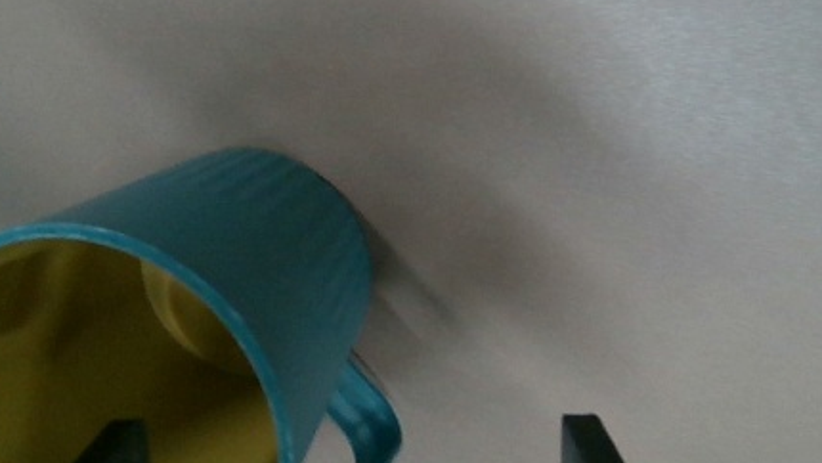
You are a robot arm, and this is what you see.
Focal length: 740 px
What's the sideways correction so the jaws line up with the cup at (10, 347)? Give it in cm. Tell me briefly.
Answer: Roughly 8.5 cm left.
Would moving the gripper 3 cm in its pointing direction leave it still before the cup?
Answer: No.
How far should the fingers shift up or down, in the wrist frame, to be in line with the cup? Give it in cm. Tell me briefly.
Answer: Jog 1.3 cm up.
